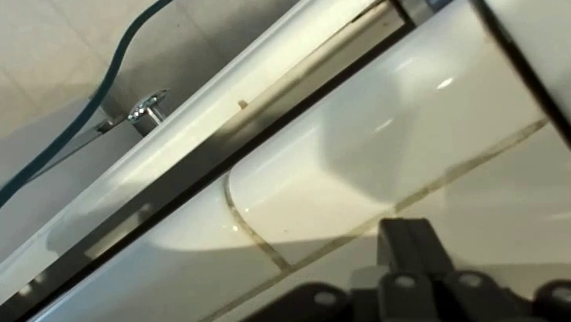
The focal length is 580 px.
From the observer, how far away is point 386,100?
18.1 centimetres

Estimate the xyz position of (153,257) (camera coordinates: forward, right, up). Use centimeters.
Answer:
(23.4, -5.4, -4.0)

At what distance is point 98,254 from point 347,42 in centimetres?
18.6

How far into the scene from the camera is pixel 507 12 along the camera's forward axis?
0.16 m

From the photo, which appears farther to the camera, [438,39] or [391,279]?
[438,39]

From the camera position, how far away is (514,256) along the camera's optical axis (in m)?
0.19

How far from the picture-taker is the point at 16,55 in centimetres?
144.8

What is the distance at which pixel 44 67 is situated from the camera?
1.44 metres

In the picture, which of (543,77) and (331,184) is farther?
(331,184)

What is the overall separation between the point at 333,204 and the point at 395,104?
0.140 feet

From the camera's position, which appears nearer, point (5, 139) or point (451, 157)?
point (451, 157)

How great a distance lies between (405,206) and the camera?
0.633 ft

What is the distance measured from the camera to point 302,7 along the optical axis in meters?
0.24

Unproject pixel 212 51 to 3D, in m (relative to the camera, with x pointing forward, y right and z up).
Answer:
(1.270, -0.158, 0.237)

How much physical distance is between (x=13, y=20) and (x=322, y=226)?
1.41 metres

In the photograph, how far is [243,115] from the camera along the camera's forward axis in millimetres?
259

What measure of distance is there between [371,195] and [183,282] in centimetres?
8.8

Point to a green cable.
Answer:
[113, 69]
